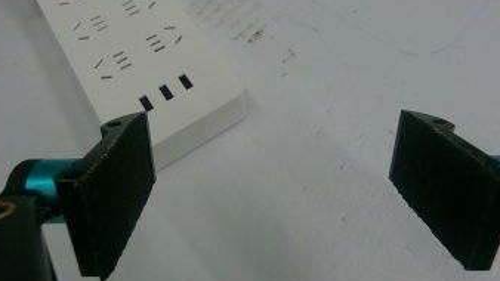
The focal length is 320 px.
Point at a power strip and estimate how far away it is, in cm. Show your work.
Position in the image: (148, 64)
Edge pixels: (78, 78), (183, 15)
Size in the image = sqrt((183 - 78)**2 + (78 - 15)**2) = 122 px
Physical size ~ 8.3 cm
Distance from the camera = focal length * physical size / size in the image = 320 * 8.3 / 122 = 21.8 cm
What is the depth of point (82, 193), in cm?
6.9
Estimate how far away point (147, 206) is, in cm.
20.0
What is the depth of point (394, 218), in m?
0.19
